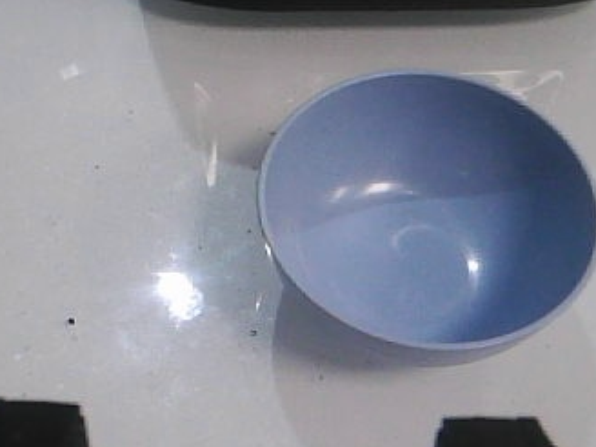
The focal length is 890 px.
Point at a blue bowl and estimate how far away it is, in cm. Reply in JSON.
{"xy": [431, 213], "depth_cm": 40.4}
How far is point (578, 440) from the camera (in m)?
0.357
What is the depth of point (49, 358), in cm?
37.1
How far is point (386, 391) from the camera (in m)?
0.367
